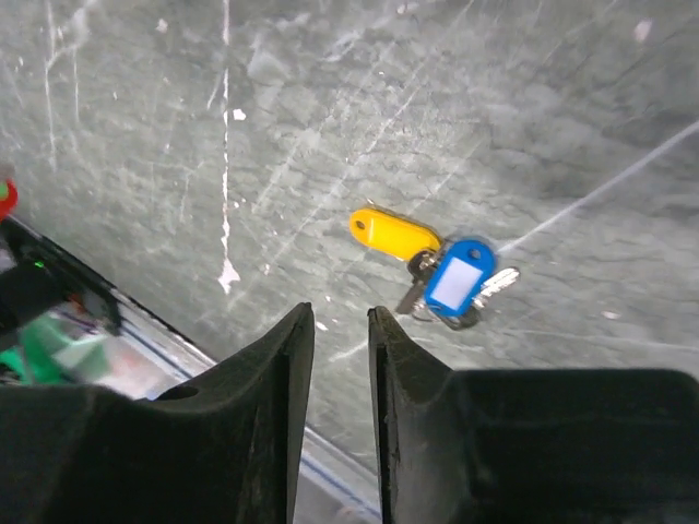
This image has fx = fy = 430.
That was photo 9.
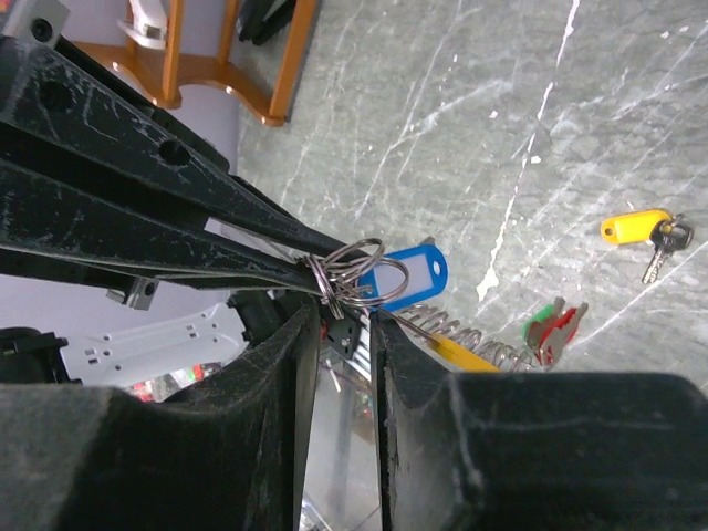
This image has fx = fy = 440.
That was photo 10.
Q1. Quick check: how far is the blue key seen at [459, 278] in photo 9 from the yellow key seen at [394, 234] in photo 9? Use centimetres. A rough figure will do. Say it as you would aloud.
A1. Four centimetres

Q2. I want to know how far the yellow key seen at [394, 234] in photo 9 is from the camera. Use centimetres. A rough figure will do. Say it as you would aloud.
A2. Twenty-one centimetres

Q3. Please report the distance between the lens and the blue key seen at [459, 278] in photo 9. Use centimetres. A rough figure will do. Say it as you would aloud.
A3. Twenty centimetres

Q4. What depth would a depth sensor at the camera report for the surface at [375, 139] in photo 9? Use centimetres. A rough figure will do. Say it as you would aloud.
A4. Nineteen centimetres

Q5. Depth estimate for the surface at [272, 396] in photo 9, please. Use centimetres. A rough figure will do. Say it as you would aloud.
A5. Eight centimetres

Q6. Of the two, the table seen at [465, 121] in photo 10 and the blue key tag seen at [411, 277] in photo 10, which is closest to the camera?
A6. The blue key tag

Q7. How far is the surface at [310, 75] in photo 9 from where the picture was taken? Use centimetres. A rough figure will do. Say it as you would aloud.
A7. Nineteen centimetres

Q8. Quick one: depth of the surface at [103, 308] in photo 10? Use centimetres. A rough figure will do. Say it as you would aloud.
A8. Seventy-five centimetres

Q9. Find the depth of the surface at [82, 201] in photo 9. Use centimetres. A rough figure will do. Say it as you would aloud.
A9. Thirty-seven centimetres

